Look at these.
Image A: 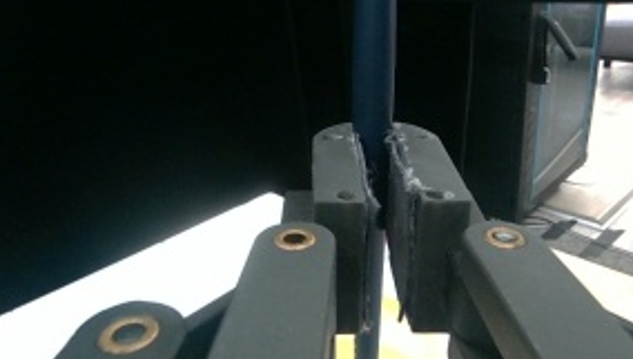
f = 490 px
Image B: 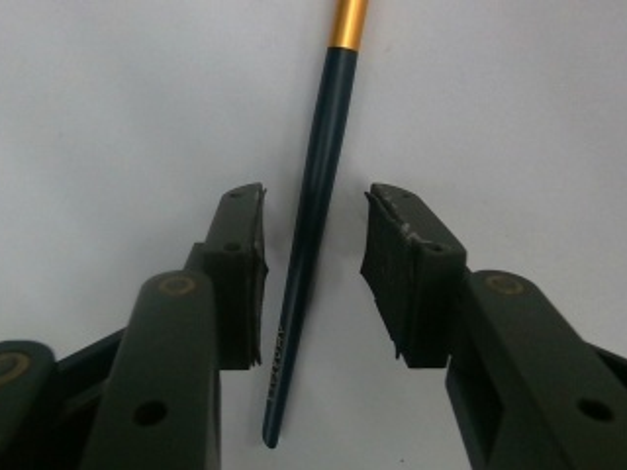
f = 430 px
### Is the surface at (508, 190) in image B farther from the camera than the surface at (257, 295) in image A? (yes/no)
yes

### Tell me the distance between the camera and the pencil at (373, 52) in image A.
3.7 inches

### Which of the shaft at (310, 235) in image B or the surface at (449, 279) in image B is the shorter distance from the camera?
the surface at (449, 279) in image B

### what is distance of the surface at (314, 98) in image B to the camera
4.0 inches

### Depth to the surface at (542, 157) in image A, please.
62.3 inches

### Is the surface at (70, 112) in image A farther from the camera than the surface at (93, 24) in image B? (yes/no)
yes

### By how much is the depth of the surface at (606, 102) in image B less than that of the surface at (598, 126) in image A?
91.0 inches

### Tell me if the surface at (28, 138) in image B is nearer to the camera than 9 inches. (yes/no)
yes

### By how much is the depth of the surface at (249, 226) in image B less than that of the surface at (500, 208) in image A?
55.6 inches

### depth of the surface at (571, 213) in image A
66.8 inches

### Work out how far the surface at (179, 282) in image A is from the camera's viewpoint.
15.3 inches

